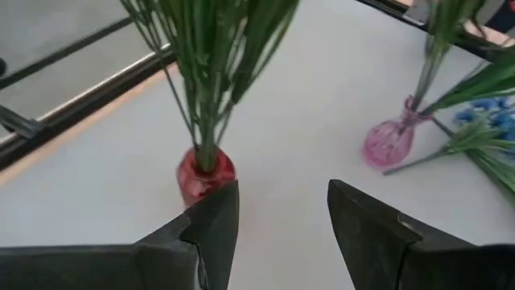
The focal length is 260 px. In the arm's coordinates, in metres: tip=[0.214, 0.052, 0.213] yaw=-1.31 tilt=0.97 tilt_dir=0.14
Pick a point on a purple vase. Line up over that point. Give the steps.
Purple vase: at (389, 141)
Spot straight below the gripper: (237, 278)
Error right in the picture ≈ 0.193 m
Error up in the picture ≈ 0.163 m
Picture right, in the arm's axes = (cos(yaw), sin(yaw)) = (cos(-1.31), sin(-1.31)) = (0.258, -0.966)
Picture up, in the arm's axes = (-sin(yaw), cos(yaw)) = (0.966, 0.258)
Move = error right * picture right + error up * picture up = 0.193 * (0.258, -0.966) + 0.163 * (0.966, 0.258) = (0.207, -0.144) m
Target = tip + move = (0.214, 0.052) + (0.207, -0.144) = (0.421, -0.092) m
Length of the move = sqrt(0.207^2 + (-0.144)^2) = 0.252 m
Lined up already (within 0.02 m)? 0.252 >= 0.02, so no
